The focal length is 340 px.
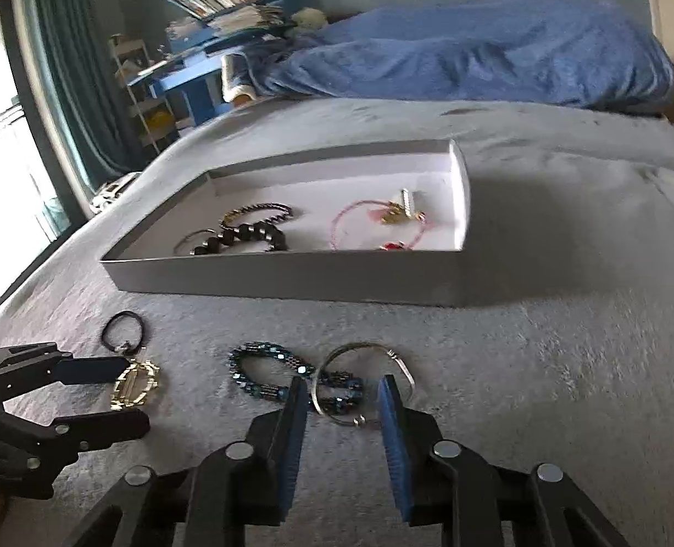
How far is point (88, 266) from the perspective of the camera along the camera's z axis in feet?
1.125

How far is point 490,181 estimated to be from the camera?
29.8 cm

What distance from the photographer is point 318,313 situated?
0.195 m

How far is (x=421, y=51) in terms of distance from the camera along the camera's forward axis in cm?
77.6

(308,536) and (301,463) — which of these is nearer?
(308,536)

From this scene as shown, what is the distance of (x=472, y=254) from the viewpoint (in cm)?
21.2

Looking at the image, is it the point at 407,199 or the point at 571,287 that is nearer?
the point at 571,287

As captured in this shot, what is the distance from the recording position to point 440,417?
0.126 metres

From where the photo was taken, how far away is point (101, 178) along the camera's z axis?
5.231 feet

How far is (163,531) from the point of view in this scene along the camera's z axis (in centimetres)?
5.2

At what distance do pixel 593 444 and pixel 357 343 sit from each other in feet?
0.409

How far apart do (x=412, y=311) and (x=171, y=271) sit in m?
0.167

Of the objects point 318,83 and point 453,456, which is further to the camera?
point 318,83

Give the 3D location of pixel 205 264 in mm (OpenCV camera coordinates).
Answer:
(-85, -7, 207)

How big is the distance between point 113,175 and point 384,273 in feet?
6.802

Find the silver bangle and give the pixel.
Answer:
(365, 382)

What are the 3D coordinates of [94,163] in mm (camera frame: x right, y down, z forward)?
(-1404, -680, 1530)

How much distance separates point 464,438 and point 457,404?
1.7cm
